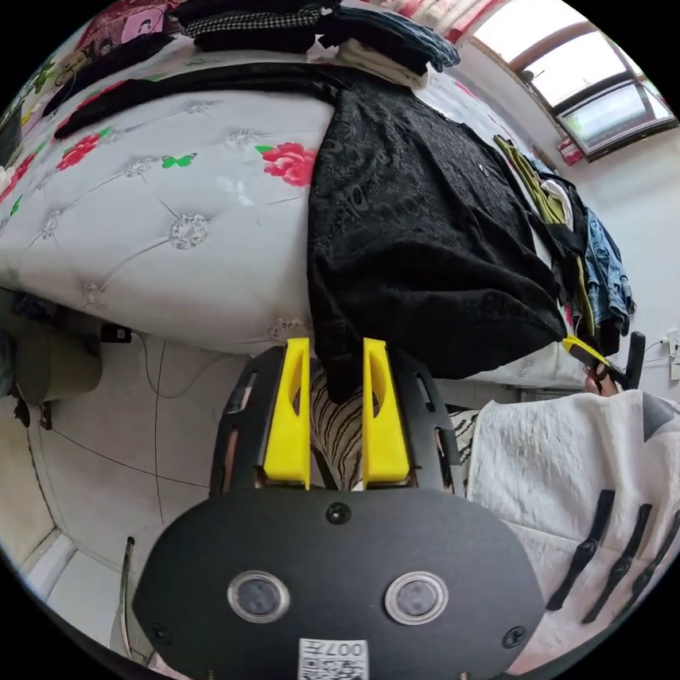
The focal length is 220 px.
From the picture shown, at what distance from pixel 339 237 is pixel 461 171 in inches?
13.01

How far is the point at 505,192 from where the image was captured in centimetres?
35.5

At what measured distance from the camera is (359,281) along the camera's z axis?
185 mm

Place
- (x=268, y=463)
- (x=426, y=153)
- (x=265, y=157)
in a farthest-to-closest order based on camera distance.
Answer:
(x=426, y=153)
(x=265, y=157)
(x=268, y=463)

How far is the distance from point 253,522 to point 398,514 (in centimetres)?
3.7

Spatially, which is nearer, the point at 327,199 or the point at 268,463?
the point at 268,463

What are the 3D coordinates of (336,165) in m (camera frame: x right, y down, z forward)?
(-0.004, -0.194, 0.204)

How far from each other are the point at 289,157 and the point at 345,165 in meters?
0.064

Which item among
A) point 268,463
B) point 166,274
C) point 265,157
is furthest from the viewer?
point 265,157

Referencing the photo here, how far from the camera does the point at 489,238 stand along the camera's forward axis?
27.7cm

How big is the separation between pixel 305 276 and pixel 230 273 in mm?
60

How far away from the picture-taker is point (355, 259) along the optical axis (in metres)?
0.182

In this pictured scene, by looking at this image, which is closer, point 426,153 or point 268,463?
point 268,463

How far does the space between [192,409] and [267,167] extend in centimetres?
94.3

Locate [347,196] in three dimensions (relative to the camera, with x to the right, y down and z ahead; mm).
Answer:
(7, -145, 198)

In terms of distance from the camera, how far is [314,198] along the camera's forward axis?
18.3cm

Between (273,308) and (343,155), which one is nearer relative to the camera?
(273,308)

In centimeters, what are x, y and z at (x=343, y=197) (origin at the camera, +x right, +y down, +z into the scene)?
(0.3, -14.1, 19.6)

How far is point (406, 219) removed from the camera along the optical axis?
0.728 ft

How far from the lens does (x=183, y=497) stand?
0.707 meters

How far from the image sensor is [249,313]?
0.556ft

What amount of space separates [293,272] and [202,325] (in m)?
0.092

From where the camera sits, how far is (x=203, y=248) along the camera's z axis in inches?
5.90
